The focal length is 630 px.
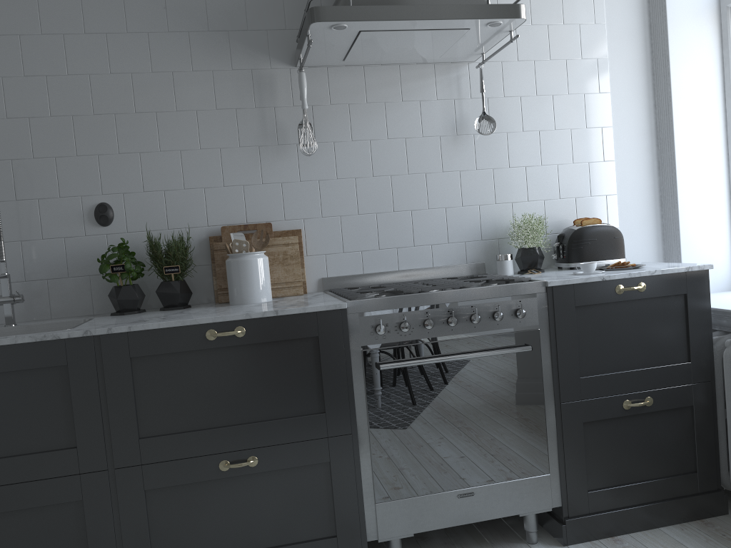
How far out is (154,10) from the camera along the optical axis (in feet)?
8.78

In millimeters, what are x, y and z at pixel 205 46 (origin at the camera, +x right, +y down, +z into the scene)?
(-686, -978, 2722)

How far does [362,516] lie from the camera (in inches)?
90.6

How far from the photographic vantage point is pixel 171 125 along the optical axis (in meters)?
2.71

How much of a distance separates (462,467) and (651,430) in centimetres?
80

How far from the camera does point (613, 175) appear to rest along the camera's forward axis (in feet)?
10.3

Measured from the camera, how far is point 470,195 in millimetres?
2986

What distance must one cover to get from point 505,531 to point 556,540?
0.68 feet

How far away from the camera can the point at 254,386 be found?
221 cm

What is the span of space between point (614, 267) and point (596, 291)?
37cm

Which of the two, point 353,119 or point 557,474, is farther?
point 353,119

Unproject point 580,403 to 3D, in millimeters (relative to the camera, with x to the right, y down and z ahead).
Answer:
(836, 503, 2458)

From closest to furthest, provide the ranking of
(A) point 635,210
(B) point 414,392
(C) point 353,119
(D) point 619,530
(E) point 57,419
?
(E) point 57,419 < (B) point 414,392 < (D) point 619,530 < (C) point 353,119 < (A) point 635,210

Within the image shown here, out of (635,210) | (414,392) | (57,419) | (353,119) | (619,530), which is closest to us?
(57,419)

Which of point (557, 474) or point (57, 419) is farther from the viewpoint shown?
point (557, 474)

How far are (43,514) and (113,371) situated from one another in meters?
0.52

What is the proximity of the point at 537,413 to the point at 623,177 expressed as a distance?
4.57 ft

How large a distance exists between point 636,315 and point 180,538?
1891mm

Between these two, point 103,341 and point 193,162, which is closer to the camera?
point 103,341

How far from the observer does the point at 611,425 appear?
250 cm

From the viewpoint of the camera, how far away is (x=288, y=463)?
2.24 meters

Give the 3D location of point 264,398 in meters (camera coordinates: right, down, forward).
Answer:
(-0.35, 0.44, 2.22)

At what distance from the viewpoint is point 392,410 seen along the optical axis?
231cm
